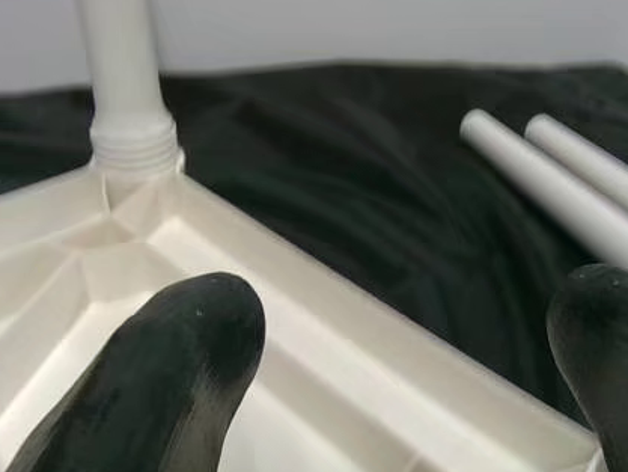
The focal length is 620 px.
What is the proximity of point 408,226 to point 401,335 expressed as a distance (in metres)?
0.161

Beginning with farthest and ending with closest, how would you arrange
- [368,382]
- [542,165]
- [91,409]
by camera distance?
[542,165], [368,382], [91,409]

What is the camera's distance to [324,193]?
1.523 ft

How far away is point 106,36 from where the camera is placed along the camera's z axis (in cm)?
28.7

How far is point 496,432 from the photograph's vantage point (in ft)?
0.821

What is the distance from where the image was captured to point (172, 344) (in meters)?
0.074

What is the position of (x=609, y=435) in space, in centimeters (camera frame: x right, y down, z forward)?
(4.1, 2.8, 8.1)

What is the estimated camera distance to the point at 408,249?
1.352ft

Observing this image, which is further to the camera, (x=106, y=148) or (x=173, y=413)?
(x=106, y=148)

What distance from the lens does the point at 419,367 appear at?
27.8 cm

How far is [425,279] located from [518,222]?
10.8cm

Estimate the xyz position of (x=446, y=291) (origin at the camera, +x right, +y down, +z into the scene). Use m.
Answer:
(0.083, 0.035, 0.378)

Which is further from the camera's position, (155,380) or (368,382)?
(368,382)

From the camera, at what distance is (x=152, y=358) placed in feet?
0.233

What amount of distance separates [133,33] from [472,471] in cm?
24.4

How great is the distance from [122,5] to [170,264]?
0.126m

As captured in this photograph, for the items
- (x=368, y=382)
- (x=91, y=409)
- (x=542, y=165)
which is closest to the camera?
(x=91, y=409)

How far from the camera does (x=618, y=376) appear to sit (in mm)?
78

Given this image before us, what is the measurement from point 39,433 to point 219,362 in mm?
23

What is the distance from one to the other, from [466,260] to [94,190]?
235 millimetres

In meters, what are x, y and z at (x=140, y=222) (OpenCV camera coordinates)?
(-0.091, -0.007, 0.330)

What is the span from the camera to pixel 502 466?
9.47 inches

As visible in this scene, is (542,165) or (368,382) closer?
(368,382)
